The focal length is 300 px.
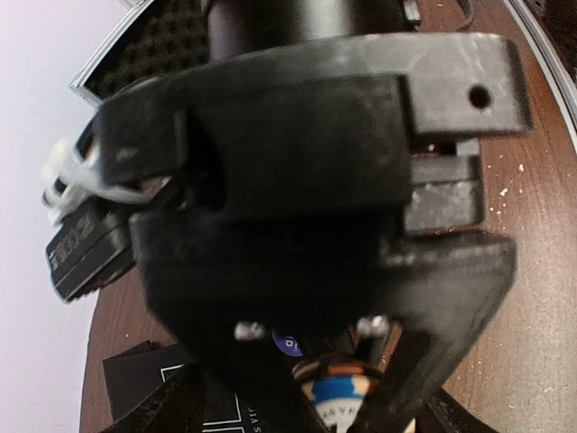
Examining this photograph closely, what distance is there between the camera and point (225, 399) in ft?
0.890

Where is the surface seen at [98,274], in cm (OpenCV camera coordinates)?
(-6.5, 1.6, 8.4)

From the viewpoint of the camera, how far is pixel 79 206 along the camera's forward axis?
7.9 centimetres

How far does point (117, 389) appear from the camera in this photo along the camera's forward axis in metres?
0.333

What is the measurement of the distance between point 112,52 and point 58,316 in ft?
1.517

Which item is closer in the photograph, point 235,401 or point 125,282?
point 235,401

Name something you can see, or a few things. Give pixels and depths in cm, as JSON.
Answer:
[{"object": "blue-and-white end chip", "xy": [342, 397], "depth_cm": 7.8}]

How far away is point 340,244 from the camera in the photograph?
0.132ft

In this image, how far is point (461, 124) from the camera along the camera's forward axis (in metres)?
0.031

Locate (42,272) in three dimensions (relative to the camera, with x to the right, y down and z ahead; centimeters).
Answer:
(-43.7, 8.1, 39.0)

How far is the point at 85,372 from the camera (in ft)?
1.354

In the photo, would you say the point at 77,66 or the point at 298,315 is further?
the point at 77,66

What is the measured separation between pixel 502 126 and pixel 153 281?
0.056 m

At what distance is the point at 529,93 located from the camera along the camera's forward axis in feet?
0.813

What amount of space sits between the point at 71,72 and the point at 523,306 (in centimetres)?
75.7

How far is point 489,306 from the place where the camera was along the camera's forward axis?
41 millimetres

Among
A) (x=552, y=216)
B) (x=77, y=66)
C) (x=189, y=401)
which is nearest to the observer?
(x=189, y=401)

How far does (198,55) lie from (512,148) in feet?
1.066
